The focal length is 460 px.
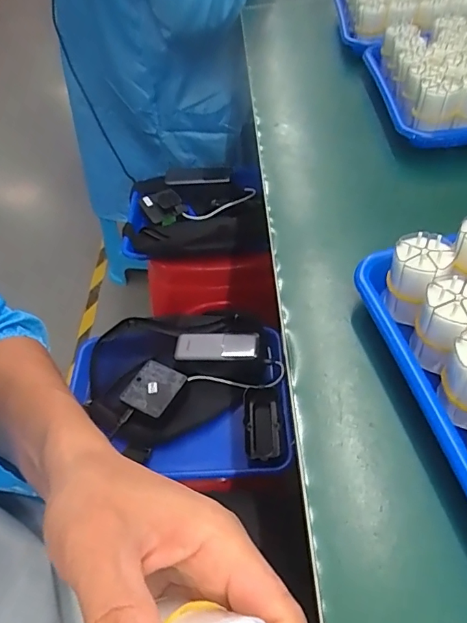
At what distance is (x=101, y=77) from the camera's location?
1.034m

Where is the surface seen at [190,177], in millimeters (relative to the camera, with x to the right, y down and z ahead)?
(-86, -269, 932)

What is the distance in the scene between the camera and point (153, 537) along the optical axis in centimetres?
18.3

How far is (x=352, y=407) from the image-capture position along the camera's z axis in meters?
0.325

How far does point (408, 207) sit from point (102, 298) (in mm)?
1134

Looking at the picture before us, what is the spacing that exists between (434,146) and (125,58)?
71.5 centimetres

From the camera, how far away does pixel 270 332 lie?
2.491 ft

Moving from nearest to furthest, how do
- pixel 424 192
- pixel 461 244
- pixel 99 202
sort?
pixel 461 244
pixel 424 192
pixel 99 202

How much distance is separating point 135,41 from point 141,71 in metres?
0.054

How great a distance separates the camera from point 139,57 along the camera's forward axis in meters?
0.932

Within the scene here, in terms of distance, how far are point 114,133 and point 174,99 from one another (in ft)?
0.739

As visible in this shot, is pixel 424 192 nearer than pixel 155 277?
Yes

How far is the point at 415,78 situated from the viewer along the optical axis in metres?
0.496

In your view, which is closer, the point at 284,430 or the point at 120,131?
the point at 284,430

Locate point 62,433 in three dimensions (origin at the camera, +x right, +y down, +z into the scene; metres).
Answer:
(-0.089, 0.064, 0.242)

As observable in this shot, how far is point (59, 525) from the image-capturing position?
18.0 centimetres

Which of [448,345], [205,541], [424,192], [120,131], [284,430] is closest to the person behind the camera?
[205,541]

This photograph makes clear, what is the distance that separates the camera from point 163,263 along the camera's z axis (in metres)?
0.825

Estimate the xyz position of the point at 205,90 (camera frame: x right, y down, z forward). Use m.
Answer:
(-0.059, -0.457, 0.957)

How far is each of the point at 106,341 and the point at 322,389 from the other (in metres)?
0.462

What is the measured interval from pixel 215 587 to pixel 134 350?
1.986 ft

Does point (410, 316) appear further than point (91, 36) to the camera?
No

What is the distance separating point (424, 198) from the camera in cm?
55.3
